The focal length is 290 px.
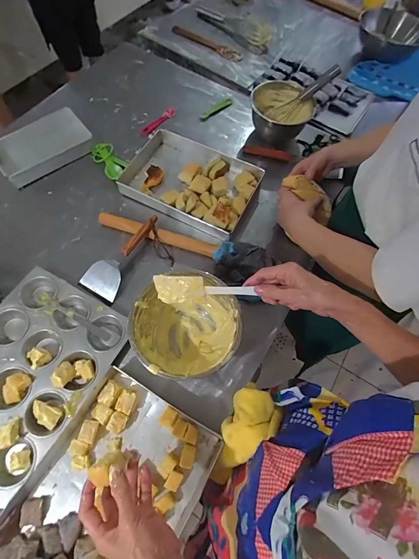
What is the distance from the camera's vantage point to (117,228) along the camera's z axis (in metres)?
0.690

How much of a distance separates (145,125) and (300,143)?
44.3 centimetres

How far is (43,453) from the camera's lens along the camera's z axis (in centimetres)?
48.2

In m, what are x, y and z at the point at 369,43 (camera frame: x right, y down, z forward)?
(0.537, -0.791, 0.988)

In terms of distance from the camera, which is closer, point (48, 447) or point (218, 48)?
point (48, 447)

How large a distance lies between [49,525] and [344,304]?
553 mm

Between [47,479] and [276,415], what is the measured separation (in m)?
0.391

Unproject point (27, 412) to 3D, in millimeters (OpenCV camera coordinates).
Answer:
(-312, 228, 503)

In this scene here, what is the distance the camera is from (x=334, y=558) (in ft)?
0.665

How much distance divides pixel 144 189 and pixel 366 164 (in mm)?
492

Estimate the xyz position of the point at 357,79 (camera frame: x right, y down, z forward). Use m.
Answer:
(0.489, -0.660, 0.970)

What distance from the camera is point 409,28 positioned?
3.155 ft

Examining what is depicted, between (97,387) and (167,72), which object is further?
(167,72)

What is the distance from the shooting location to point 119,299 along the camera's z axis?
63.0 centimetres

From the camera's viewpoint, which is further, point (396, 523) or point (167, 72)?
point (167, 72)

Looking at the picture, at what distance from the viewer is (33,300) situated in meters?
0.601

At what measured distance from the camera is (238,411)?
0.459 meters

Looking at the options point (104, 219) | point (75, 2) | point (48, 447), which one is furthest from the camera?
point (75, 2)

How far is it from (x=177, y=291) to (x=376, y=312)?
284 mm

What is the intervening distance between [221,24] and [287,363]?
135.3 centimetres

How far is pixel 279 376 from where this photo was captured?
4.104 ft

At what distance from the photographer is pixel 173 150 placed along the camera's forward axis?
804mm

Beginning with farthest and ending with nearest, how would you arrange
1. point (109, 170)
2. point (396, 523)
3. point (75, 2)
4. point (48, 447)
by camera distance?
1. point (75, 2)
2. point (109, 170)
3. point (48, 447)
4. point (396, 523)
